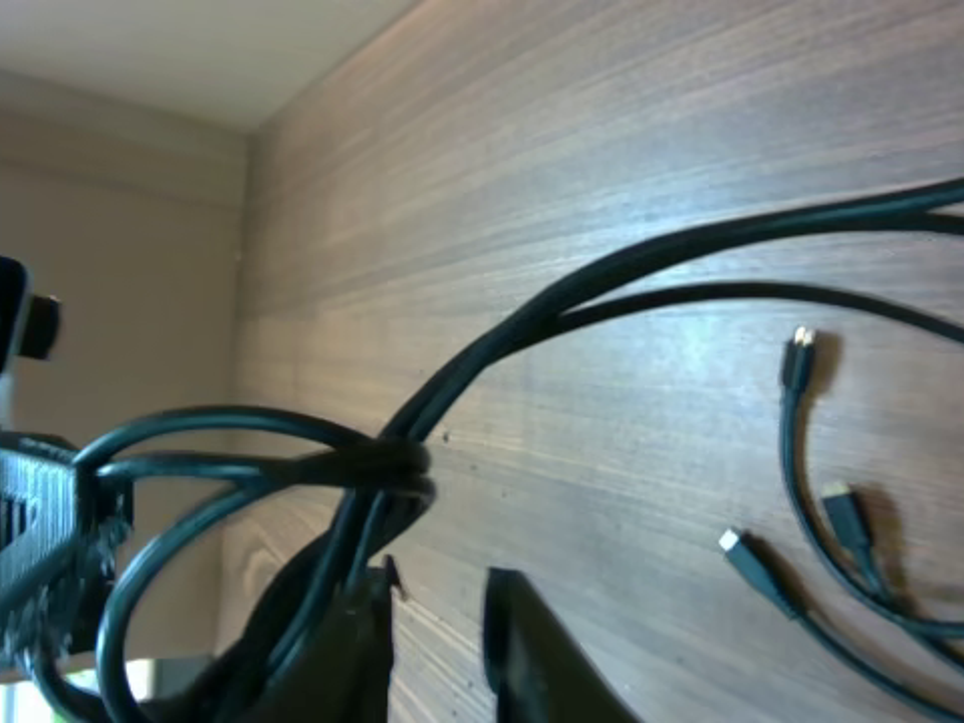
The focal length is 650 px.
Hey, is the connector near column 758, row 571 within 100 mm of your fingertips right now? Yes or no? Answer: no
